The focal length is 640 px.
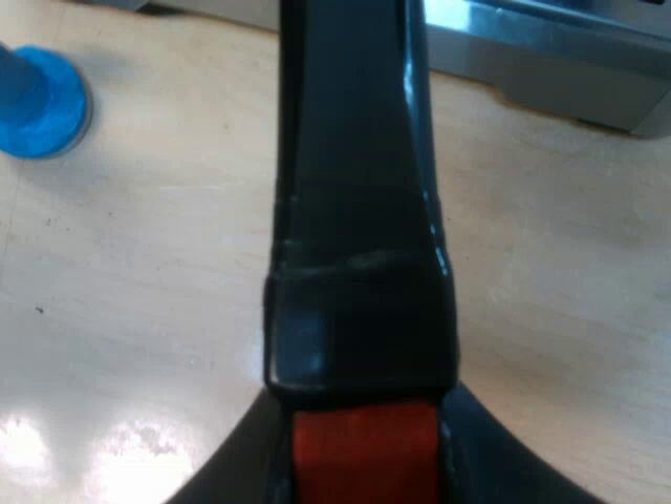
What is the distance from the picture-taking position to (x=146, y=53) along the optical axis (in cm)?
30.6

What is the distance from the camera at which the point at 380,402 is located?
0.277 ft

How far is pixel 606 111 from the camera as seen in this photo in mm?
273

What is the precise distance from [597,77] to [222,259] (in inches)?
6.98

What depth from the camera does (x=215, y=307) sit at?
0.294 m

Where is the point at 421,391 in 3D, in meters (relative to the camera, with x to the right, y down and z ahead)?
(0.010, 0.017, 0.084)

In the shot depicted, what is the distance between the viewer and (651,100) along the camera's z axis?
26.1cm

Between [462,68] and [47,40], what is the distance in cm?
19.4

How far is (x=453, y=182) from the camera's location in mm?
302

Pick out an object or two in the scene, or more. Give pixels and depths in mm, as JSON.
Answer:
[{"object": "blue tamper", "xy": [37, 101], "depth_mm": 270}, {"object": "espresso machine", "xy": [556, 64], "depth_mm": 257}]

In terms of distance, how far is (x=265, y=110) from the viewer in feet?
0.997

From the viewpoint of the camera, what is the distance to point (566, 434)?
0.292 m

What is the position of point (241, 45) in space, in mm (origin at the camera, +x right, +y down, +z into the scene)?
(-49, -104, 307)

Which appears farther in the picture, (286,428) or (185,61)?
(185,61)

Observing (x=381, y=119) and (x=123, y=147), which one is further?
(x=123, y=147)

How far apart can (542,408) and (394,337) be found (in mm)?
232

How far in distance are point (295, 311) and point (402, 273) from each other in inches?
0.59

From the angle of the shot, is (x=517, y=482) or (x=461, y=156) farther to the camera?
(x=461, y=156)
